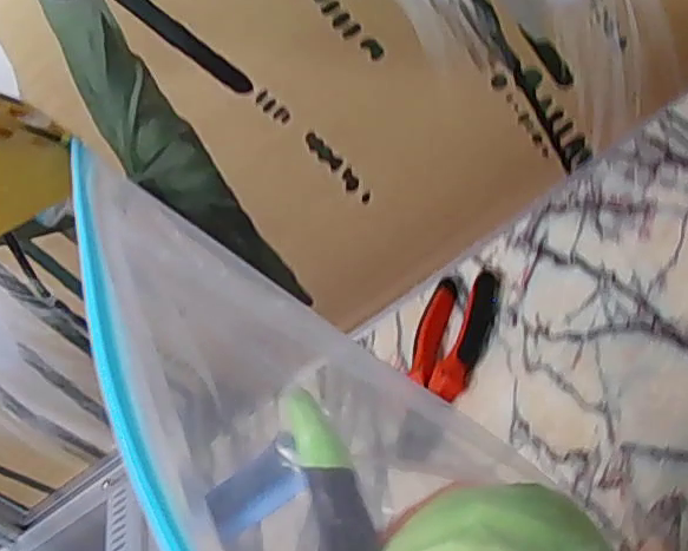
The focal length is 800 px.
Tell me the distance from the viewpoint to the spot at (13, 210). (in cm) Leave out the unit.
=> 23.9
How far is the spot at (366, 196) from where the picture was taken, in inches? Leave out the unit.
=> 25.8
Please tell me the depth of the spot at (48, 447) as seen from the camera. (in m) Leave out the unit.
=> 0.759
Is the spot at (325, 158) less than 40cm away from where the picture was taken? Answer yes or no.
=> No.
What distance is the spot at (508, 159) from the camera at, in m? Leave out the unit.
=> 0.657
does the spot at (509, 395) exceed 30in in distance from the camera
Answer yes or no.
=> No.
